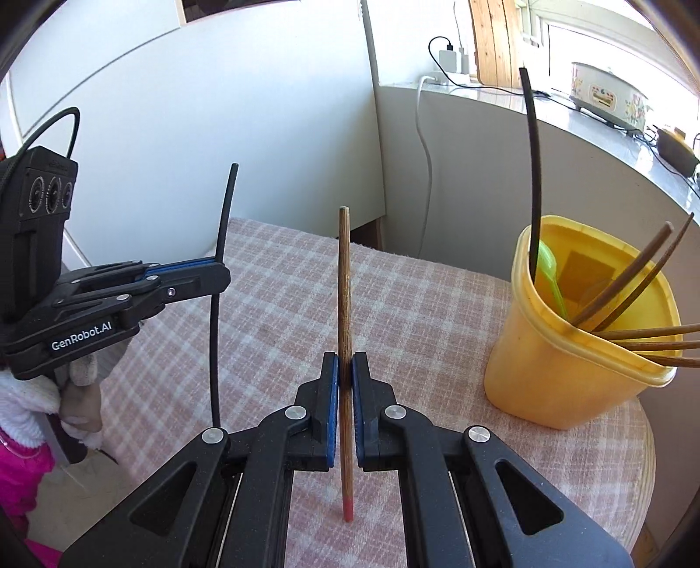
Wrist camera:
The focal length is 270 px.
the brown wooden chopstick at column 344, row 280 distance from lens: 13.6 centimeters
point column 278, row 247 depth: 38.4 centimeters
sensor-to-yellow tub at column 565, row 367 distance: 10.8 centimeters
